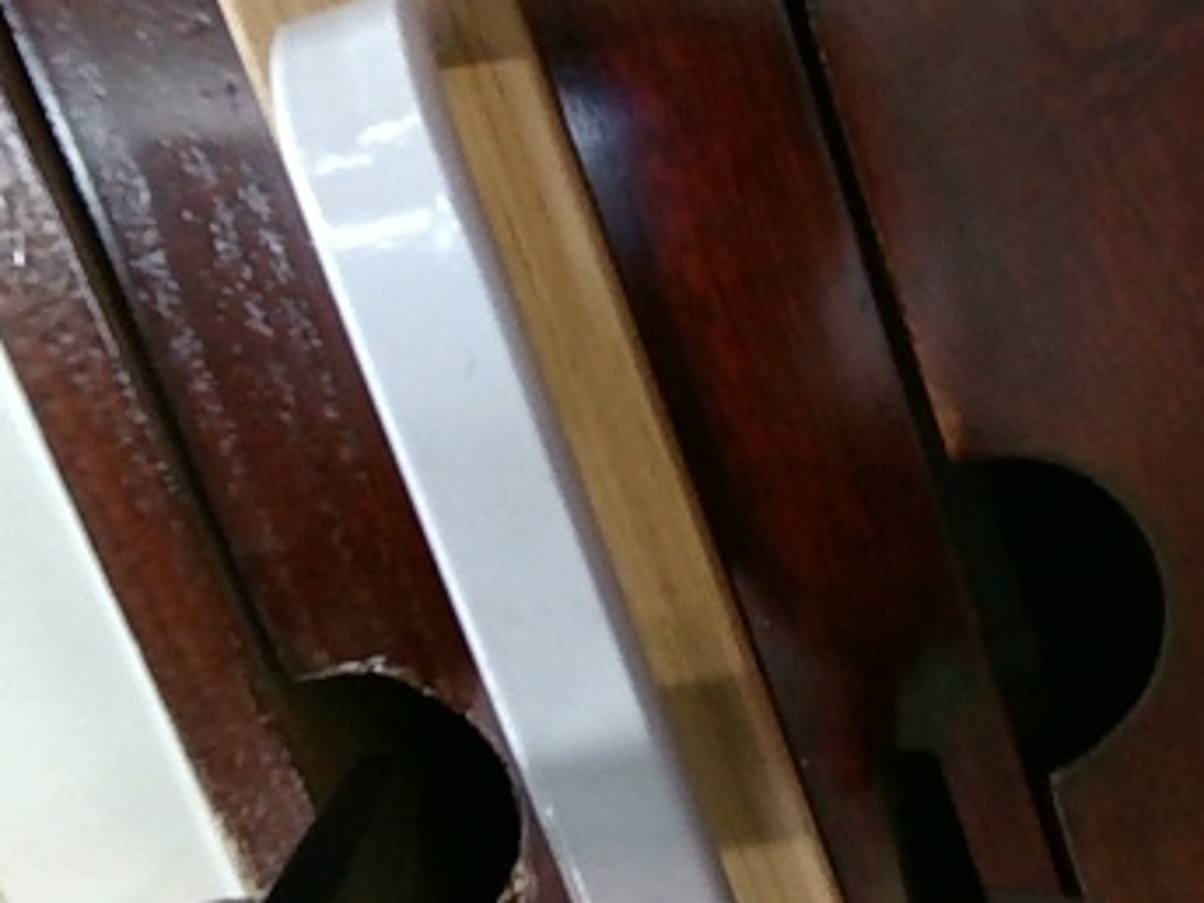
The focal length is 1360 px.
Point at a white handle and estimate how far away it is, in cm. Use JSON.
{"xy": [372, 152], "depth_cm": 11.7}
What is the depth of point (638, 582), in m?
0.152
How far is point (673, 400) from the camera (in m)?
0.155
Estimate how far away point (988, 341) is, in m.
0.154
